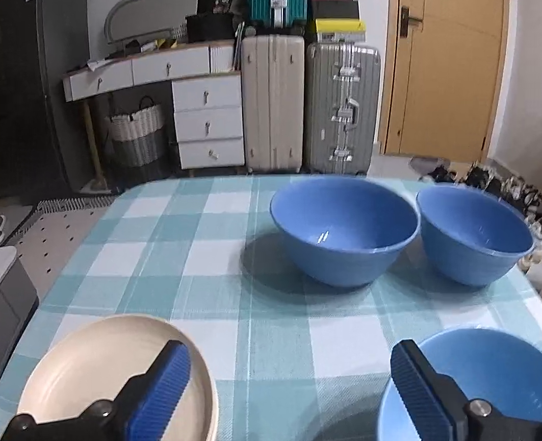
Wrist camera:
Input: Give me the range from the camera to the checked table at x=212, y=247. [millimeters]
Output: 423 mm
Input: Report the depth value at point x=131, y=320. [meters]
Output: 0.262 m
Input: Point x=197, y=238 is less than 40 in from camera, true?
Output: yes
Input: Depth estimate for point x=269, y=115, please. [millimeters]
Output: 1460 mm
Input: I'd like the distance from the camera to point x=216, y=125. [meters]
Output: 1.497 m
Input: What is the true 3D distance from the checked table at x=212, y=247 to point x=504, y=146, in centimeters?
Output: 236.7 cm
